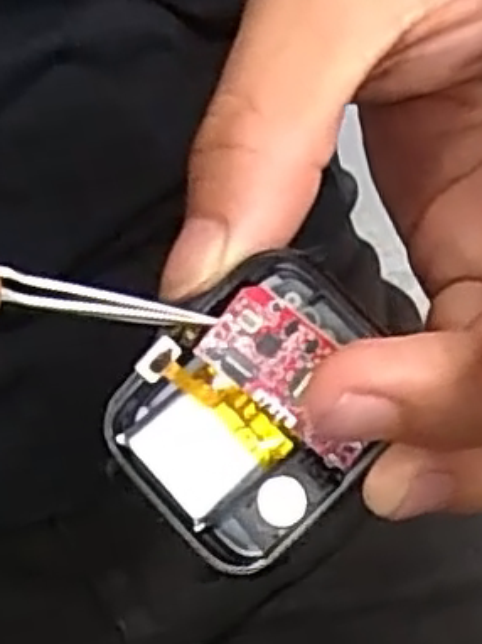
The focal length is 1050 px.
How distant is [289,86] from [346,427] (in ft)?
0.193

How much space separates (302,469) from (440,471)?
0.86 inches

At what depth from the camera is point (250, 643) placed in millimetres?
345

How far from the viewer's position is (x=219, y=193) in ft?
0.546

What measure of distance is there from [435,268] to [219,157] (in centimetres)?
5.1

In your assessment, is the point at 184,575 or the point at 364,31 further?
the point at 184,575

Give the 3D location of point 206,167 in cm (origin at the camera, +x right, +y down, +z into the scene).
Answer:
(-0.5, -2.4, 16.9)

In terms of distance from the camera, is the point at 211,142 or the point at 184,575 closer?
the point at 211,142

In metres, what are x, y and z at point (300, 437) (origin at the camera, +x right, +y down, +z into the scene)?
(0.009, 0.018, 0.159)

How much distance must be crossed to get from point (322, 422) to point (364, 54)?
2.54 inches

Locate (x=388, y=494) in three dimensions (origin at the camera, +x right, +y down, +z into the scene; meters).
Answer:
(0.021, 0.025, 0.148)

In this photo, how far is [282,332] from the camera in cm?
16.1

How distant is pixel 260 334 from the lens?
0.527ft

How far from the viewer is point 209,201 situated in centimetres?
16.8

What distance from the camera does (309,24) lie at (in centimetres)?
17.0

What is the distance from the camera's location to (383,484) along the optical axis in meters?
0.148

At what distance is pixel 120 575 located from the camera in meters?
0.329

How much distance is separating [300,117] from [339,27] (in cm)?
1.7

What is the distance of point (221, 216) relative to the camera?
0.542 ft
